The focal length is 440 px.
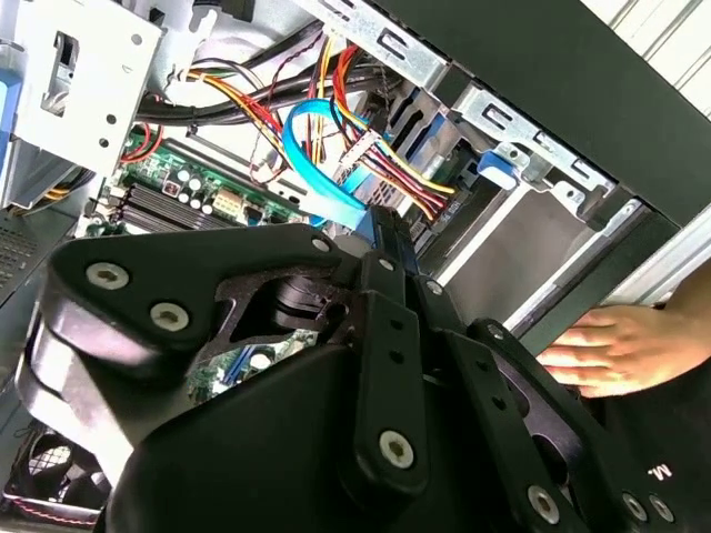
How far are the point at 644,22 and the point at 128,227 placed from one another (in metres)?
0.407

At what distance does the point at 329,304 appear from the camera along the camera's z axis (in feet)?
0.379

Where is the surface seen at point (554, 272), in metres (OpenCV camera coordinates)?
(0.097, 0.004, 0.212)

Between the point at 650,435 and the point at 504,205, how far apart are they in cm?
64.2

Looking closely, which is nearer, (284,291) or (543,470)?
(543,470)

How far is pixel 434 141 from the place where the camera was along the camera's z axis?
0.206 m

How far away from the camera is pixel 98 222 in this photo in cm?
33.2

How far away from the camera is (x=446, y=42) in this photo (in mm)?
142

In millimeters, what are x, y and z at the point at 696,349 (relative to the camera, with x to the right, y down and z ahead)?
(334, 83, 424)

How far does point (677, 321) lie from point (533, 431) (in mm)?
425

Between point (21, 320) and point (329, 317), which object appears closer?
point (329, 317)

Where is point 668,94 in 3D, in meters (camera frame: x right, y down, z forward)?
(0.114, -0.061, 0.157)

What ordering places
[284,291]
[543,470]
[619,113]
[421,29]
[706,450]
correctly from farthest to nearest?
1. [706,450]
2. [619,113]
3. [421,29]
4. [284,291]
5. [543,470]

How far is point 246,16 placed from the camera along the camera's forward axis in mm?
276

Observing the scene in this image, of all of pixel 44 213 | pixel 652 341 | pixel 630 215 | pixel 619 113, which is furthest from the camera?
pixel 652 341

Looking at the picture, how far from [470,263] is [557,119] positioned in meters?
0.163

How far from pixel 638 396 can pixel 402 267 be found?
0.707 m

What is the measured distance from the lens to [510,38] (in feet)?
0.467

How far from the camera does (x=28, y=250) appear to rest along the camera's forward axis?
0.296m

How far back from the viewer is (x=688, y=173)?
0.579ft

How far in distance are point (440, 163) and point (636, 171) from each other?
0.254 feet

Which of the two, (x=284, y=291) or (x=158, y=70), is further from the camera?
(x=158, y=70)

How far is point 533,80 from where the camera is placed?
15.1 centimetres
